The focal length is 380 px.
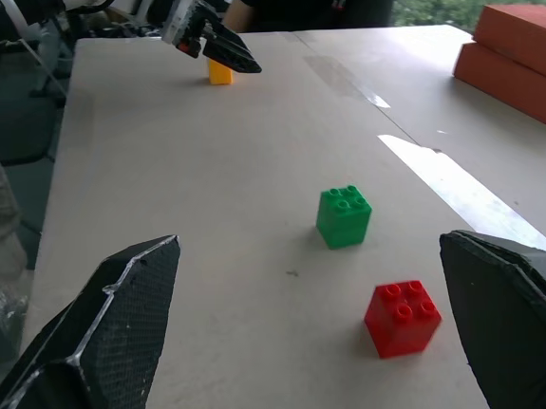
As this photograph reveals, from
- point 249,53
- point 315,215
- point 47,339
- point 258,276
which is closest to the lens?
point 47,339

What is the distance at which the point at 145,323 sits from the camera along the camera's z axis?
0.078 metres

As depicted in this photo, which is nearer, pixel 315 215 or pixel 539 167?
pixel 315 215

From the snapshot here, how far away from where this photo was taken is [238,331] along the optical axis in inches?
9.34

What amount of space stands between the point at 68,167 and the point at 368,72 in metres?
0.439

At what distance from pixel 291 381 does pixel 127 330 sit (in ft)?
0.551

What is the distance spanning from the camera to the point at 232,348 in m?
0.229

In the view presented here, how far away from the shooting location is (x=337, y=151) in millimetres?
401

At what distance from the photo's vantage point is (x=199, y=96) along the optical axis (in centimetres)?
48.3

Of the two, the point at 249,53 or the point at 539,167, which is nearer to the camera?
the point at 539,167

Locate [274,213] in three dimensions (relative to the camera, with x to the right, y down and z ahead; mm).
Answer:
(1, 8, 323)

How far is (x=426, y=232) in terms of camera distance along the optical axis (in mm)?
312

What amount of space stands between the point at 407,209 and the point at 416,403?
0.565 feet

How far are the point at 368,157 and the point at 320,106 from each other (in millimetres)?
120

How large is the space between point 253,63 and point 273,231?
10.87 inches

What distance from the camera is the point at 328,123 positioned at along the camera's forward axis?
1.462 ft

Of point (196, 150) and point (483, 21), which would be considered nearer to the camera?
point (196, 150)

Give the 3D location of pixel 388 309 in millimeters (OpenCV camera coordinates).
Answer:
(67, 61, 215)

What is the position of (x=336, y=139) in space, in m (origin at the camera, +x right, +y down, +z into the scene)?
(0.072, -0.074, 0.422)

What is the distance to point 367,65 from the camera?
596 millimetres

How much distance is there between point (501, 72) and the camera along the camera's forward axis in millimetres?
511

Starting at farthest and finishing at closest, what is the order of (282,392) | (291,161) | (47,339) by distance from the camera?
(291,161) > (282,392) > (47,339)
